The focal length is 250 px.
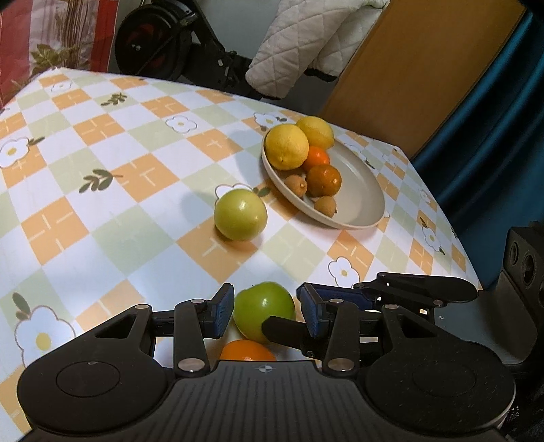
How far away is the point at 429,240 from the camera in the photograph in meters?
0.396

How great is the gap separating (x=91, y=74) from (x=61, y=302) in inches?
16.29

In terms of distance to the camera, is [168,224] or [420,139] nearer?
[168,224]

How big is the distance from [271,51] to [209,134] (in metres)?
0.554

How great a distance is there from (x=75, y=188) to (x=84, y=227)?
0.050 metres

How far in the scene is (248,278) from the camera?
22.4cm

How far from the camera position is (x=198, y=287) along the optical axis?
0.657 ft

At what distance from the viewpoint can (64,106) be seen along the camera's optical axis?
0.811 feet

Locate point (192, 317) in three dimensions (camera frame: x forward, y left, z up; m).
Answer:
(0.090, 0.028, -0.033)

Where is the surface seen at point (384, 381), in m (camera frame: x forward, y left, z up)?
(0.048, -0.029, -0.036)

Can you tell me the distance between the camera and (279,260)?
248mm

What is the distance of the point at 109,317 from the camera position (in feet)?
0.511

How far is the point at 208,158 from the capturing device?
0.293m

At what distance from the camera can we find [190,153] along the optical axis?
28.5cm

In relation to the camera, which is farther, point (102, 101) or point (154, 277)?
point (102, 101)

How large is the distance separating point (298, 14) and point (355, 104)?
353 mm

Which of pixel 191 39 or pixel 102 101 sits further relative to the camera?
pixel 191 39
